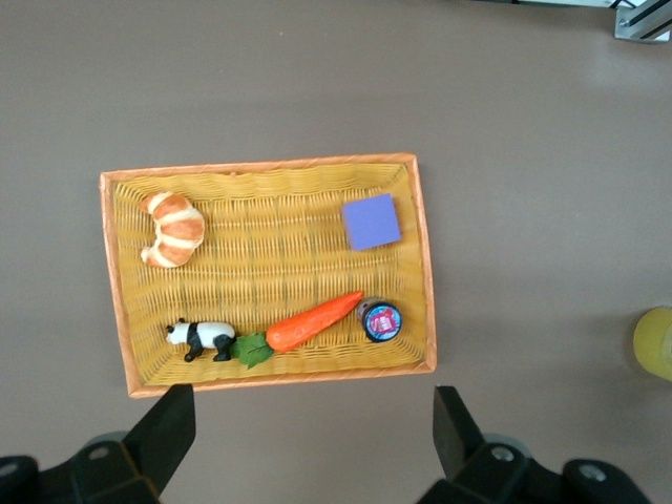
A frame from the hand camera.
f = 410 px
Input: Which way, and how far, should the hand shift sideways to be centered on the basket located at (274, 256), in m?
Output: 0.081 m to the left.
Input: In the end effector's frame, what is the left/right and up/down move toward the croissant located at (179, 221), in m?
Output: 0.192 m to the left / 0.076 m up.
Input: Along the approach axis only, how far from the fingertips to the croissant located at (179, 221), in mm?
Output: About 355 mm.
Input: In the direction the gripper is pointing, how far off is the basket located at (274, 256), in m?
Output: About 0.407 m.
